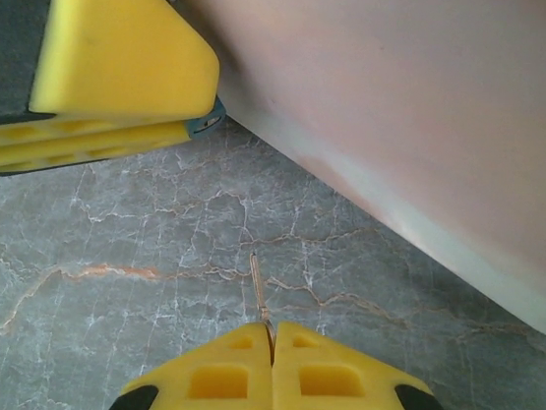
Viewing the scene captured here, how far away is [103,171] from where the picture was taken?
0.228 m

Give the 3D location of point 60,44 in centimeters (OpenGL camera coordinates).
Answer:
(-3.6, 2.7, -6.5)

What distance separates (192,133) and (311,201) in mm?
68

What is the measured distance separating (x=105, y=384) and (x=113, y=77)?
14.8 centimetres

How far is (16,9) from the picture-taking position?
0.062 meters

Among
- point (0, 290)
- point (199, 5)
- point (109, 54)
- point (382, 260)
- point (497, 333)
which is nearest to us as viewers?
point (109, 54)

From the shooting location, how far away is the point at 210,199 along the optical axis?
0.606 feet

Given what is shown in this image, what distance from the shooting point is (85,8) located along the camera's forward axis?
66 mm

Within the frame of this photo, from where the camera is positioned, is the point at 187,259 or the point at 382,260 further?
the point at 187,259

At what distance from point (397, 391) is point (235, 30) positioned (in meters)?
0.083

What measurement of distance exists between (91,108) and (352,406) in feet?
0.223

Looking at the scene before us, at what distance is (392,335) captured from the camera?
12.8 centimetres

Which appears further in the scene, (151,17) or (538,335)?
(538,335)

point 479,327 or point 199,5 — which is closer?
point 199,5

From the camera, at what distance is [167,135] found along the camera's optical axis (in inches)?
4.19

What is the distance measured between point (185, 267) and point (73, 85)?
11.9 cm

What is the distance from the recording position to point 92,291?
194mm

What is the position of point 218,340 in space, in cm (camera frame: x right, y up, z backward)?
(-1.2, -2.9, -8.2)

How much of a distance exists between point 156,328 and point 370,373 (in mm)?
124

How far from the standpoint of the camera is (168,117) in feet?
0.282

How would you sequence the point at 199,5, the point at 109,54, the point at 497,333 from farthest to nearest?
1. the point at 497,333
2. the point at 199,5
3. the point at 109,54

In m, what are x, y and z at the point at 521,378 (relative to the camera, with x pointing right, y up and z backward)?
(0.071, -0.050, -0.110)

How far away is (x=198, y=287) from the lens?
0.168 meters
